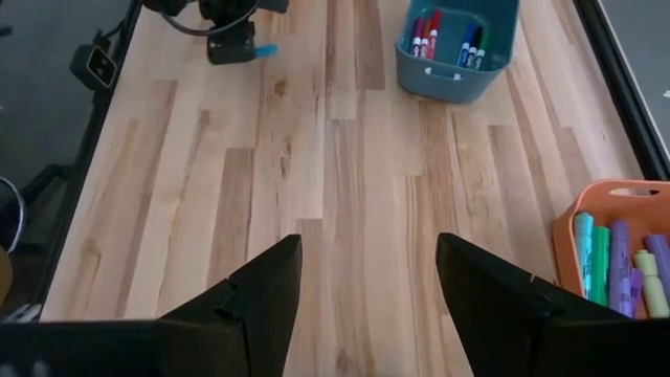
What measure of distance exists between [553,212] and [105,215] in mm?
558

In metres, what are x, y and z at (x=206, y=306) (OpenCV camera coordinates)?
(-0.025, 0.022, 0.062)

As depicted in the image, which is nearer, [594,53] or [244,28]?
[244,28]

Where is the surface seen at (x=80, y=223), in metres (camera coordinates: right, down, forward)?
(-0.328, 0.044, 0.421)

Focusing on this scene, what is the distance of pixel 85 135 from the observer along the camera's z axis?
0.47 metres

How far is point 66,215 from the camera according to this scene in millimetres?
425

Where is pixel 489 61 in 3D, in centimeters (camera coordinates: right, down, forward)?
(21.4, -18.4, 48.7)

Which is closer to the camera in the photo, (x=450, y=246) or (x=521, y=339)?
(x=521, y=339)

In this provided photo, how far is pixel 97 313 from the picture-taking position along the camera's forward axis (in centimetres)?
38.0

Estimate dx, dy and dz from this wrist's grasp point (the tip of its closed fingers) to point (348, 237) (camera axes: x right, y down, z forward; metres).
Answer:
(-0.002, 0.040, 0.298)

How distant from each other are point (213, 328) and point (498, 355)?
2.34 inches

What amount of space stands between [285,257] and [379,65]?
47.3 centimetres

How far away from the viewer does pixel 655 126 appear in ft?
1.44

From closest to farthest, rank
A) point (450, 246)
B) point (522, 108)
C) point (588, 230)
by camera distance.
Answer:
point (450, 246)
point (588, 230)
point (522, 108)

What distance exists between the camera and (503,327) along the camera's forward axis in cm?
7.0

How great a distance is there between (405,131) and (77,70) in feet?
1.48

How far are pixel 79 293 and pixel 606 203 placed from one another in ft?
1.99

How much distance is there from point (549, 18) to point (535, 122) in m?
0.21

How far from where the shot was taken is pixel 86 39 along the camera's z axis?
542 millimetres

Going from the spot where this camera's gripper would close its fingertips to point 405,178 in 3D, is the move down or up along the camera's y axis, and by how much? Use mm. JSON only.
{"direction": "up", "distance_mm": 31}

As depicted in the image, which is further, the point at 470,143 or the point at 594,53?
the point at 594,53

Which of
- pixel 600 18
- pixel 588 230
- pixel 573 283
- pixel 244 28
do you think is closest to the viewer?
pixel 573 283

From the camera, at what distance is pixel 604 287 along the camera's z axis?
36.0 cm

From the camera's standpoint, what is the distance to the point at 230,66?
0.52 m

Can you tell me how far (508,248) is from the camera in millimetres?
396

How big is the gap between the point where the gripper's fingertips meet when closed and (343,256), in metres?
0.29

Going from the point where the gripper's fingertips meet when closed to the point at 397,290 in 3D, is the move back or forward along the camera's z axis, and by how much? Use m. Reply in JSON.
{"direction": "forward", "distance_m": 0.272}
